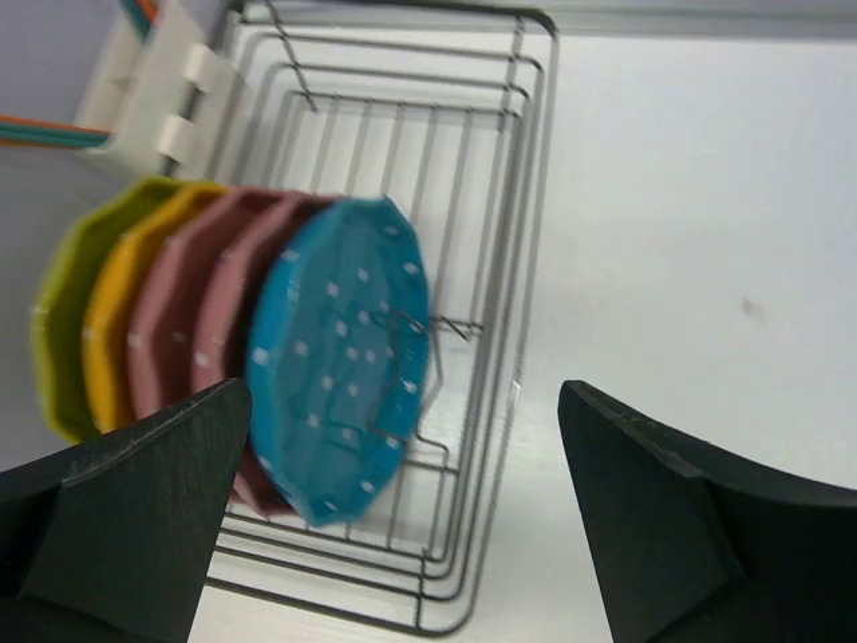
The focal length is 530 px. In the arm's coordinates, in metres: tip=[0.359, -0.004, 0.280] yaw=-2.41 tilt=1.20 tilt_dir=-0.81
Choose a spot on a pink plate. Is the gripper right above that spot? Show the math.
Pink plate: pixel (174, 288)
Where the gripper would land: (443, 459)
Offset right in the image: about -0.120 m
Offset up in the image: about 0.066 m
Image right, in the arm's axes = (cos(yaw), sin(yaw)) = (cos(-2.41), sin(-2.41)) = (-0.744, -0.668)
Image up, in the arm's axes = (-sin(yaw), cos(yaw)) = (0.668, -0.744)
Move = offset right * image right + offset up * image up = -0.120 * (-0.744, -0.668) + 0.066 * (0.668, -0.744) = (0.133, 0.031) m
New position = tip + move = (0.359, -0.004) + (0.133, 0.031) = (0.492, 0.027) m
Distance to move = sqrt(0.133^2 + 0.031^2) = 0.137 m
Lined up (within 0.02 m)? 0.137 >= 0.02, so no
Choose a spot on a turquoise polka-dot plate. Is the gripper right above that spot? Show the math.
Turquoise polka-dot plate: pixel (338, 347)
Where the gripper would land: (443, 459)
Offset right in the image: about -0.054 m
Offset up in the image: about 0.054 m
Image right, in the arm's axes = (cos(yaw), sin(yaw)) = (cos(-2.41), sin(-2.41)) = (-0.744, -0.668)
Image up, in the arm's axes = (-sin(yaw), cos(yaw)) = (0.668, -0.744)
Move = offset right * image right + offset up * image up = -0.054 * (-0.744, -0.668) + 0.054 * (0.668, -0.744) = (0.076, -0.004) m
New position = tip + move = (0.359, -0.004) + (0.076, -0.004) = (0.435, -0.008) m
Distance to move = sqrt(0.076^2 + (-0.004)^2) = 0.076 m
Lined up (within 0.02 m)? 0.076 >= 0.02, so no
